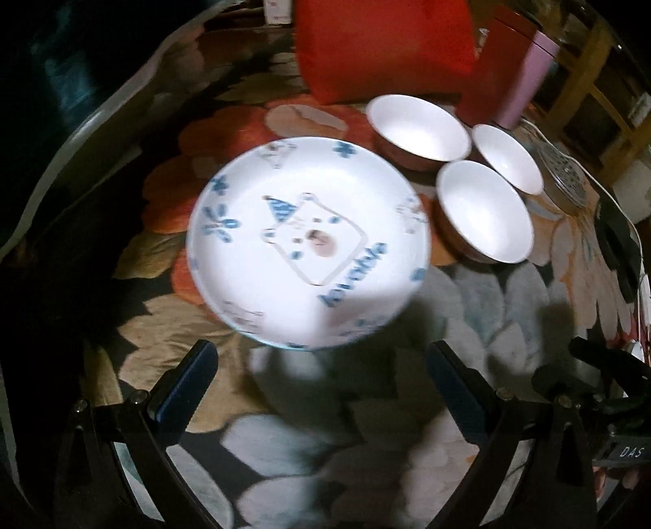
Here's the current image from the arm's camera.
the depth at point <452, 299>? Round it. 20 cm.
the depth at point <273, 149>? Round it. 21 cm.
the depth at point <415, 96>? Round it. 31 cm.
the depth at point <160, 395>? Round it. 6 cm.
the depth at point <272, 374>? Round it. 18 cm.
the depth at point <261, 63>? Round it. 34 cm.
